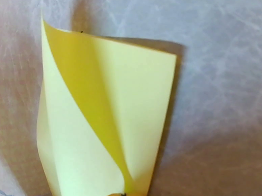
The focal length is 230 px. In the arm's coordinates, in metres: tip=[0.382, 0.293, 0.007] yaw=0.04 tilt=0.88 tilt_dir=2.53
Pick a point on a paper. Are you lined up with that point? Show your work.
Paper: at (116, 107)
Where the gripper would land if lowered vertically: (131, 192)
Offset right in the picture ≈ -0.002 m
Offset up in the picture ≈ 0.039 m
Picture right, in the arm's axes = (cos(yaw), sin(yaw)) = (cos(0.04), sin(0.04)) = (0.999, 0.040)
Picture up, in the arm's axes = (-sin(yaw), cos(yaw)) = (-0.040, 0.999)
Move = offset right × picture right + offset up × picture up = -0.002 × (0.999, 0.040) + 0.039 × (-0.040, 0.999) = (-0.004, 0.039) m
Target = tip + move = (0.382, 0.293) + (-0.004, 0.039) = (0.378, 0.332) m
Length of the move = √((-0.004)² + 0.039²) = 0.039 m
Lined up (within 0.02 m)? 0.039 ≥ 0.02, so no
